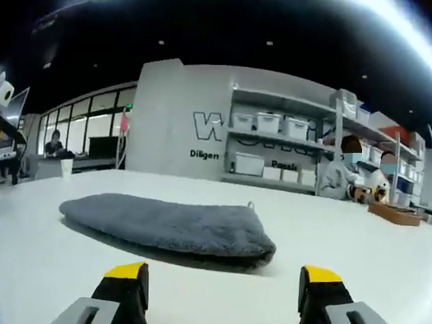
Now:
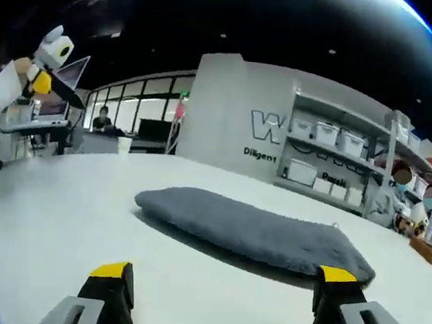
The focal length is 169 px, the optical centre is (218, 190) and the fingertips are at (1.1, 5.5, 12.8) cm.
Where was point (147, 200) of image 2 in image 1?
[69, 209]
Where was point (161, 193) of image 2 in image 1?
[80, 201]
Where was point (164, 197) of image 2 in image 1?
[81, 204]
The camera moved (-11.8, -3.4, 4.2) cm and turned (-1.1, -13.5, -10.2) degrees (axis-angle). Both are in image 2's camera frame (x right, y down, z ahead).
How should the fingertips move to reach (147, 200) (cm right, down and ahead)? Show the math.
Same point in image 1: (69, 209)
Lens distortion: too large to triangulate
Depth ≈ 23.6 cm
Right of the camera ≈ -10.6 cm
Down from the camera ≈ 1.4 cm
From the fingertips = (right, down, depth) - fingertips = (-10.6, 1.4, 23.6) - (1.1, 5.5, 12.8) = (-11.7, -4.1, 10.8) cm
If I closed now, would that point be between the fingertips? no
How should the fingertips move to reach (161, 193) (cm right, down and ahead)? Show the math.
Same point in image 1: (80, 201)
Lens distortion: too large to triangulate
Depth ≈ 27.2 cm
Right of the camera ≈ -9.5 cm
Down from the camera ≈ 0.5 cm
From the fingertips = (right, down, depth) - fingertips = (-9.5, 0.5, 27.2) - (1.1, 5.5, 12.8) = (-10.6, -5.0, 14.4) cm
If I closed now, would that point be between the fingertips? no
